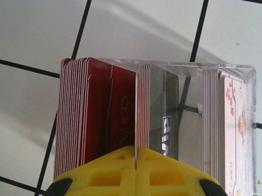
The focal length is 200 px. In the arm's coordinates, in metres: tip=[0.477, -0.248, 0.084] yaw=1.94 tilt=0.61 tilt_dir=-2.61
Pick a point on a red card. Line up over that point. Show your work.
Red card: pixel (114, 114)
Going straight down, the gripper lands at: (143, 138)
Error right in the picture ≈ -0.010 m
Error up in the picture ≈ 0.020 m
Picture right, in the arm's axes = (cos(yaw), sin(yaw)) = (cos(1.94), sin(1.94)) = (-0.361, 0.933)
Picture up, in the arm's axes = (-sin(yaw), cos(yaw)) = (-0.933, -0.361)
Move = error right × picture right + error up × picture up = -0.010 × (-0.361, 0.933) + 0.020 × (-0.933, -0.361) = (-0.015, -0.017) m
Target = tip + move = (0.477, -0.248) + (-0.015, -0.017) = (0.462, -0.265) m
Length of the move = √((-0.015)² + (-0.017)²) = 0.023 m
Lined up already (within 0.02 m)? 0.023 ≥ 0.02, so no
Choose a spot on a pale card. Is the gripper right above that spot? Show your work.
Pale card: pixel (234, 129)
Going straight down, the gripper lands at: (143, 138)
Error right in the picture ≈ 0.057 m
Error up in the picture ≈ 0.010 m
Picture right, in the arm's axes = (cos(yaw), sin(yaw)) = (cos(1.94), sin(1.94)) = (-0.361, 0.933)
Picture up, in the arm's axes = (-sin(yaw), cos(yaw)) = (-0.933, -0.361)
Move = error right × picture right + error up × picture up = 0.057 × (-0.361, 0.933) + 0.010 × (-0.933, -0.361) = (-0.030, 0.050) m
Target = tip + move = (0.477, -0.248) + (-0.030, 0.050) = (0.447, -0.198) m
Length of the move = √((-0.030)² + 0.050²) = 0.058 m
Lined up (within 0.02 m)? 0.058 ≥ 0.02, so no
